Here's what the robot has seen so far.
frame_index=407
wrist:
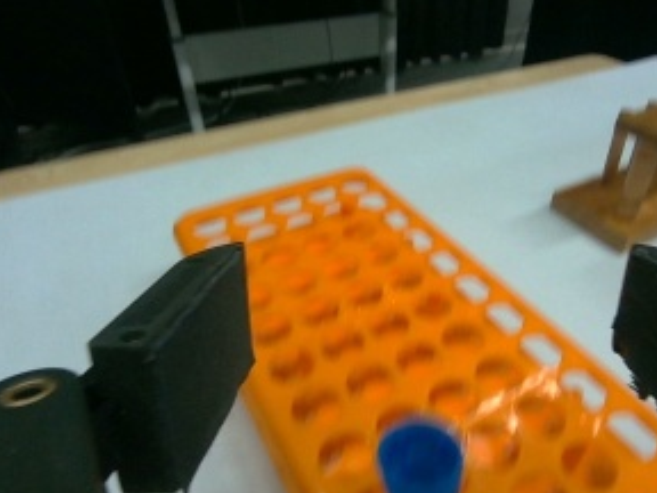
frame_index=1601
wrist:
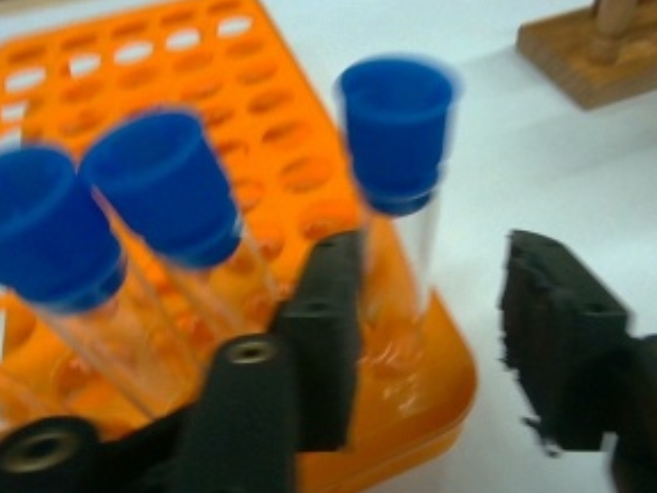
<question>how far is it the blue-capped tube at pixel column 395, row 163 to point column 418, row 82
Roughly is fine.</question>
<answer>It's about 12 mm.</answer>
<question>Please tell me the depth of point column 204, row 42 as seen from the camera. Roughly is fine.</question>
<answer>Maybe 229 mm.</answer>
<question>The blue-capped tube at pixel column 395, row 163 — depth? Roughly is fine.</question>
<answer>The blue-capped tube at pixel column 395, row 163 sits about 72 mm away.</answer>
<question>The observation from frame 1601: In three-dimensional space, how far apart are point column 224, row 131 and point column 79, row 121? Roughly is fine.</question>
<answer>62 mm or so.</answer>
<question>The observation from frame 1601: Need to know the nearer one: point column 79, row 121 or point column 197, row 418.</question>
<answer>Point column 197, row 418 is closer to the camera.</answer>
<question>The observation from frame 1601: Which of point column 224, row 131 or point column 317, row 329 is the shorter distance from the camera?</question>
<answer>It's point column 317, row 329.</answer>
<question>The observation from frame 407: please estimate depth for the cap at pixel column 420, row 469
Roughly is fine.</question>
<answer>The camera is 92 mm from the cap at pixel column 420, row 469.</answer>
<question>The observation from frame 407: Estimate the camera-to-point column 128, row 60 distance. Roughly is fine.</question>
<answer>I'd estimate 2041 mm.</answer>
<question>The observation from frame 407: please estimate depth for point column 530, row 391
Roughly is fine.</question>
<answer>178 mm.</answer>
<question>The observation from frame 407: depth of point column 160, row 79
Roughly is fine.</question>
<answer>2136 mm, roughly.</answer>
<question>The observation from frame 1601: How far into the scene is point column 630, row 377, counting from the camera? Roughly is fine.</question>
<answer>Looks like 64 mm.</answer>
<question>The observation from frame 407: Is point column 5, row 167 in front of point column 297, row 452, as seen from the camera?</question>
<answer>No.</answer>
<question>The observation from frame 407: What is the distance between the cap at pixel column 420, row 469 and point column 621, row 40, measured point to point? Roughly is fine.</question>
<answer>The distance is about 1462 mm.</answer>
